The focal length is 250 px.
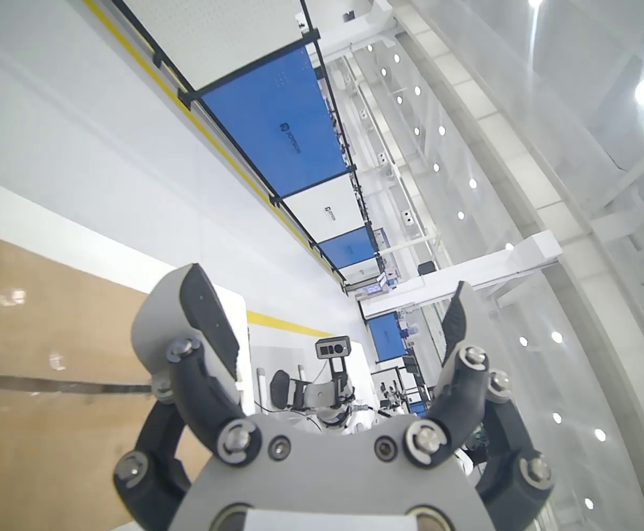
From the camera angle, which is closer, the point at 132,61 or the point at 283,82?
the point at 132,61

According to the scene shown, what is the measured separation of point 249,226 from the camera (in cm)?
252.3

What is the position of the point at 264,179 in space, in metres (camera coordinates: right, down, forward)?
(-0.673, -1.003, 2.983)

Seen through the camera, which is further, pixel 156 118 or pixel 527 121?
pixel 527 121

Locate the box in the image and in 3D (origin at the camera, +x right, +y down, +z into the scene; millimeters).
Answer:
[57, 361], at (-232, 83, 213)

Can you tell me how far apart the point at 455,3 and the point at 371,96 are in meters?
3.032

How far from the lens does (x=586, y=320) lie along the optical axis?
4.185 m

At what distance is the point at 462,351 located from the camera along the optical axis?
81 millimetres

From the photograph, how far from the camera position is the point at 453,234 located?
6.787 metres

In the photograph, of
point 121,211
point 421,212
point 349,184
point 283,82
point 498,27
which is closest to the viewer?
point 121,211

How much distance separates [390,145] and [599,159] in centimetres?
489.2

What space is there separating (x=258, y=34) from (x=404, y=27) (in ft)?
20.523

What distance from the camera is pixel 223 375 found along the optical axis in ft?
0.277

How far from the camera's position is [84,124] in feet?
3.832

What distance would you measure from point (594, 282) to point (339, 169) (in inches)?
191.88

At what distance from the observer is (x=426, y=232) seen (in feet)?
23.189

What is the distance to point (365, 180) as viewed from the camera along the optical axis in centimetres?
706.2

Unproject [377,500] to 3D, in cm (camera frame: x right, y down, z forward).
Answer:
(1.2, 5.0, 5.0)
